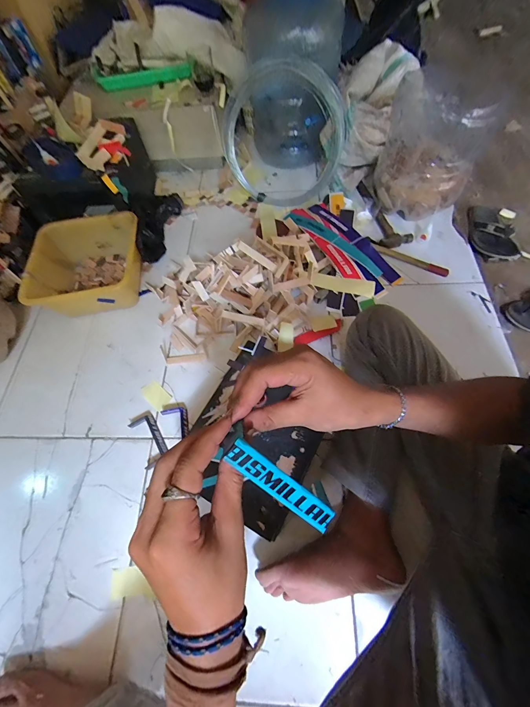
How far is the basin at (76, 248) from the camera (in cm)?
81.6
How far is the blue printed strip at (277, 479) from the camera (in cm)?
23.3
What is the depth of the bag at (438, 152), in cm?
79.4
